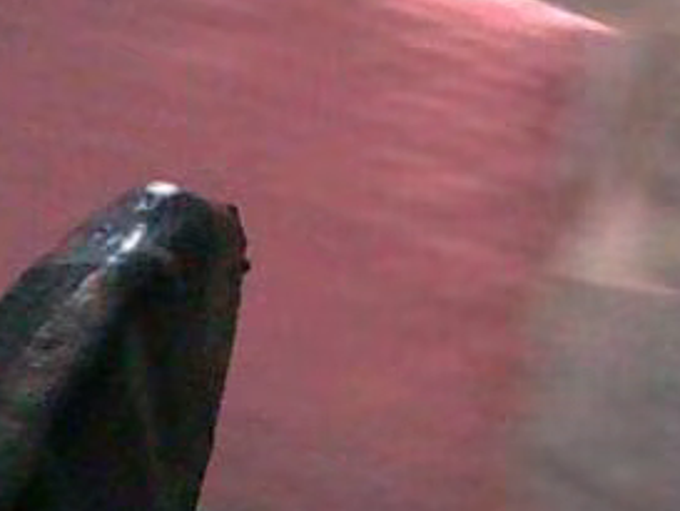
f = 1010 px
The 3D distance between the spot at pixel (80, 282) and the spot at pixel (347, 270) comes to 9.7 in.
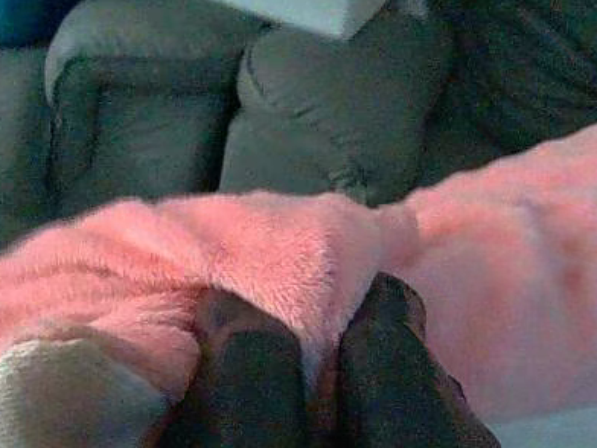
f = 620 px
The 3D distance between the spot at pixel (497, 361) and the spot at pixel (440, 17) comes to 41.1 in.
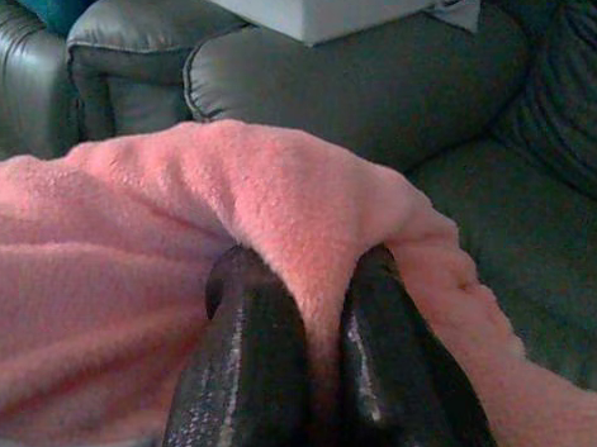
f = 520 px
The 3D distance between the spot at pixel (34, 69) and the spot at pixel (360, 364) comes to 33.3 in.
